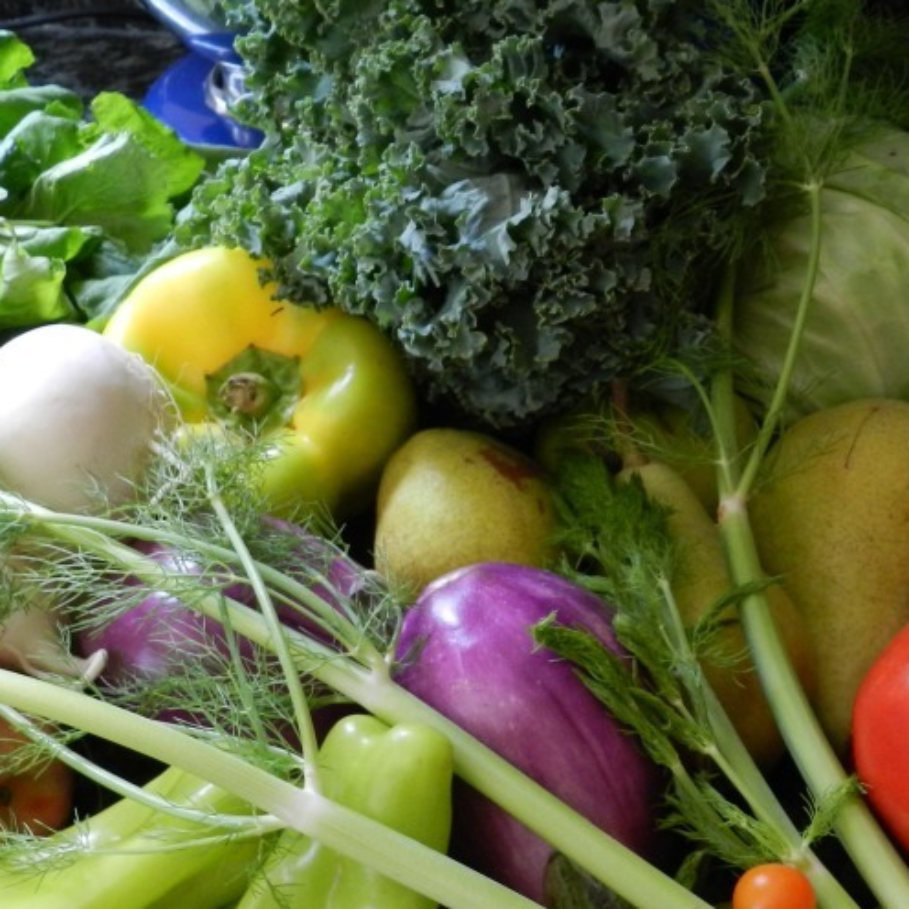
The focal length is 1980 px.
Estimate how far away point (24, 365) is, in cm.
57.5
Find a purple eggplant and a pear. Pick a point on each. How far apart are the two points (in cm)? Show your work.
Purple eggplant: at (526, 713), depth ≈ 50.8 cm
Pear: at (864, 534), depth ≈ 57.7 cm
Difference across the image ≈ 11.2 cm
Depth difference = 57.7 − 50.8 = 6.9 cm
Distance = √(difference across the image² + depth difference²) = √(11.2² + 6.9²) = 13.2 cm
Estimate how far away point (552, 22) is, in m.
0.544
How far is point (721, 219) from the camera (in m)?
0.600
